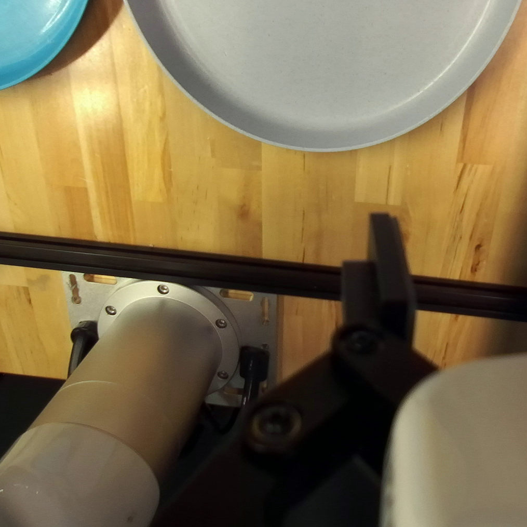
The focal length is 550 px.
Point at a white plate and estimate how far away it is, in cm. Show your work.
Location: (324, 54)
Endpoints: (158, 58), (490, 58)
Span in pixels = 490 - 158 = 332 px
Physical span ≈ 21.3 cm
Depth = focal length × physical span / span in pixels = 550 × 21.3 / 332 = 35.3 cm
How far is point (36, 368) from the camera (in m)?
0.531
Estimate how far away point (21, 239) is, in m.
0.461
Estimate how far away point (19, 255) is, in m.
0.454
